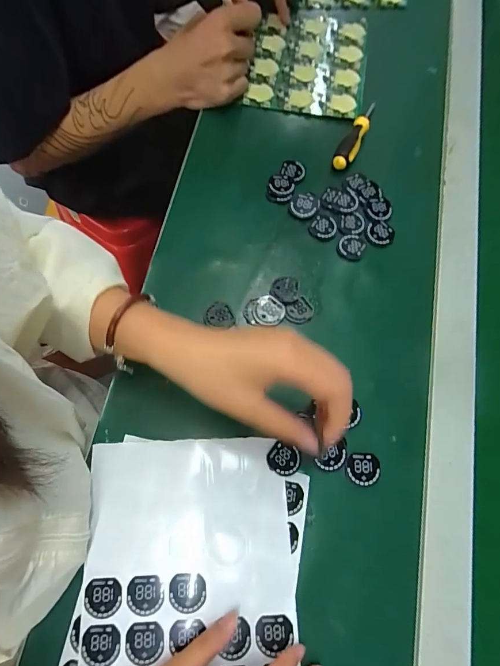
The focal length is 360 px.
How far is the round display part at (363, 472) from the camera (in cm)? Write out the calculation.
Edge pixels: (345, 470), (380, 470)
Physical size ≈ 3.1 cm
Size in pixels = 380 - 345 = 35 px
Distance = focal length × physical size / size in pixels = 360 × 3.1 / 35 = 31.9 cm
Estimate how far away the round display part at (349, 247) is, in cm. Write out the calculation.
Edge pixels: (336, 247), (366, 247)
Physical size ≈ 3.2 cm
Size in pixels = 366 - 336 = 30 px
Distance = focal length × physical size / size in pixels = 360 × 3.2 / 30 = 38.4 cm
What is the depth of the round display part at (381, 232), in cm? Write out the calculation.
Edge pixels: (365, 233), (394, 233)
Physical size ≈ 3.2 cm
Size in pixels = 394 - 365 = 29 px
Distance = focal length × physical size / size in pixels = 360 × 3.2 / 29 = 39.7 cm
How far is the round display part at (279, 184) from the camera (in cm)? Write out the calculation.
Edge pixels: (267, 185), (295, 185)
Physical size ≈ 3.1 cm
Size in pixels = 295 - 267 = 28 px
Distance = focal length × physical size / size in pixels = 360 × 3.1 / 28 = 39.9 cm
